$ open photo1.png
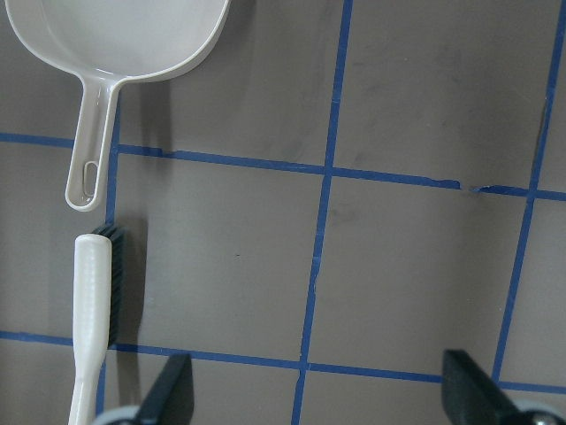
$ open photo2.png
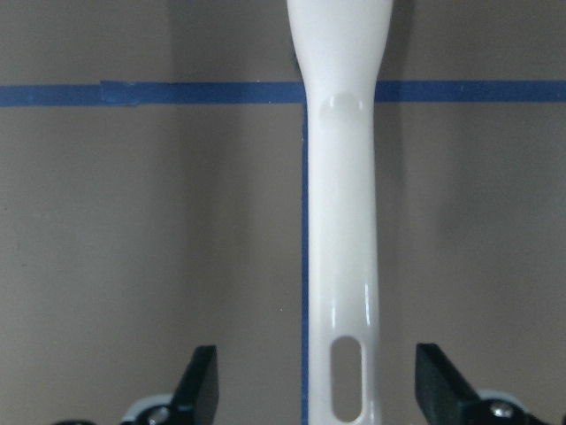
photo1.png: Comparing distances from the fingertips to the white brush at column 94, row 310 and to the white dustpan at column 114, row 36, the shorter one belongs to the white brush.
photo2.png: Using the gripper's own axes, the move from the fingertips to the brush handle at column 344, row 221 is 1.1 centimetres right, 5.5 centimetres up and 0.3 centimetres forward.
